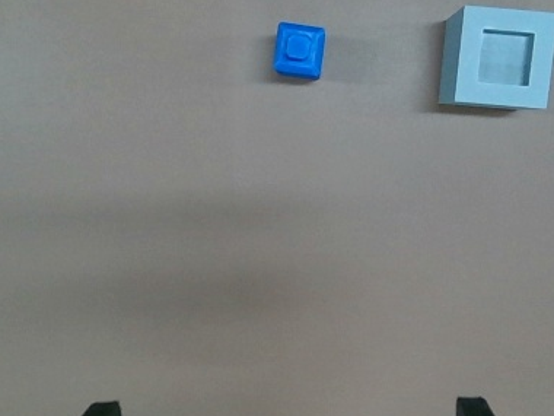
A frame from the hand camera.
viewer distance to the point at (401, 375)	653 millimeters.
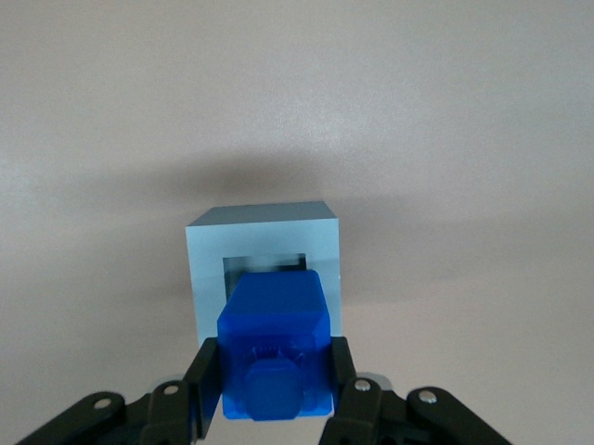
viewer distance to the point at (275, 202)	288 millimeters.
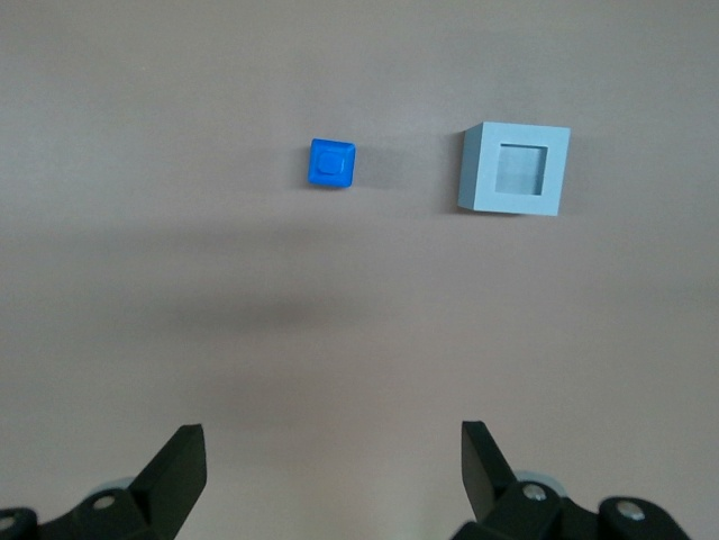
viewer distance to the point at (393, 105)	506 millimeters.
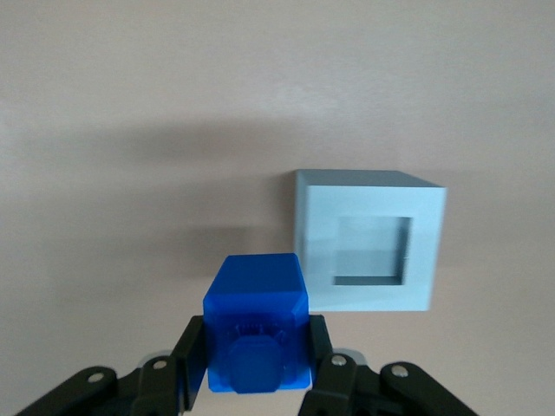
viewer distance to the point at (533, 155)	296 millimeters.
